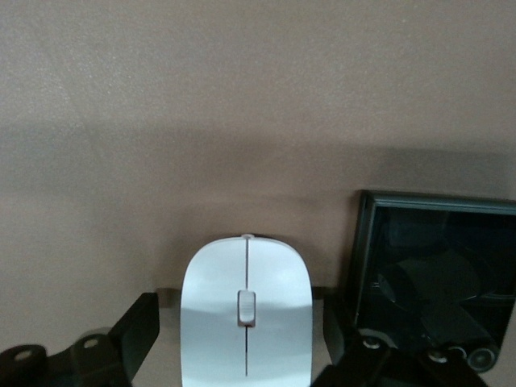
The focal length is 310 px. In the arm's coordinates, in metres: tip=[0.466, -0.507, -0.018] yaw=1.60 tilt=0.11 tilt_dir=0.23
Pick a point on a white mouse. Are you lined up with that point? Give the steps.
White mouse: pixel (246, 314)
Going straight down, the gripper lands at: (240, 315)
Offset right in the image ≈ 0.005 m
Offset up in the image ≈ 0.021 m
Image right, in the arm's axes = (cos(yaw), sin(yaw)) = (cos(1.60), sin(1.60)) = (-0.029, 1.000)
Image up, in the arm's axes = (-sin(yaw), cos(yaw)) = (-1.000, -0.029)
Move = offset right · image right + offset up · image up = 0.005 · (-0.029, 1.000) + 0.021 · (-1.000, -0.029) = (-0.021, 0.004) m
Target = tip + move = (0.466, -0.507) + (-0.021, 0.004) = (0.445, -0.503) m
Distance to move = √((-0.021)² + 0.004²) = 0.021 m
Lined up (within 0.02 m)? 0.021 ≥ 0.02, so no
